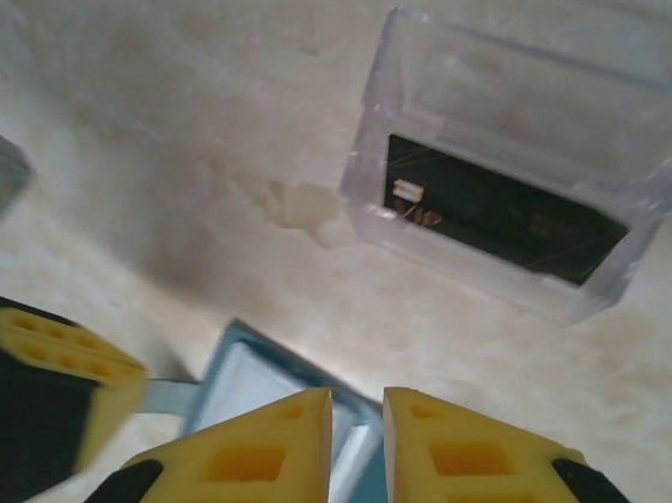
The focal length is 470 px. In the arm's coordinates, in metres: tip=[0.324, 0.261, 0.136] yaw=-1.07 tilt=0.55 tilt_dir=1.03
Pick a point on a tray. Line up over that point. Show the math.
Tray: at (547, 84)
Going straight down, the gripper lands at: (436, 313)
Gap right in the picture ≈ 0.048 m
Gap up in the picture ≈ 0.099 m
Picture right, in the arm's axes = (cos(yaw), sin(yaw)) = (cos(-1.07), sin(-1.07)) = (0.480, -0.877)
Picture up, in the arm's axes = (-sin(yaw), cos(yaw)) = (0.877, 0.480)
Move = gap right × picture right + gap up × picture up = 0.048 × (0.480, -0.877) + 0.099 × (0.877, 0.480) = (0.110, 0.005) m
Target = tip + move = (0.324, 0.261) + (0.110, 0.005) = (0.434, 0.266) m
Distance to move = √(0.110² + 0.005²) = 0.110 m
Lined up already (within 0.02 m)? 0.110 ≥ 0.02, so no
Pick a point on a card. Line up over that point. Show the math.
Card: at (499, 209)
Going straight down, the gripper lands at: (436, 313)
Gap right in the picture ≈ 0.028 m
Gap up in the picture ≈ 0.045 m
Picture right, in the arm's axes = (cos(yaw), sin(yaw)) = (cos(-1.07), sin(-1.07)) = (0.480, -0.877)
Picture up, in the arm's axes = (-sin(yaw), cos(yaw)) = (0.877, 0.480)
Move = gap right × picture right + gap up × picture up = 0.028 × (0.480, -0.877) + 0.045 × (0.877, 0.480) = (0.053, -0.003) m
Target = tip + move = (0.324, 0.261) + (0.053, -0.003) = (0.377, 0.258) m
Distance to move = √(0.053² + (-0.003)²) = 0.053 m
Lined up already (within 0.02 m)? 0.053 ≥ 0.02, so no
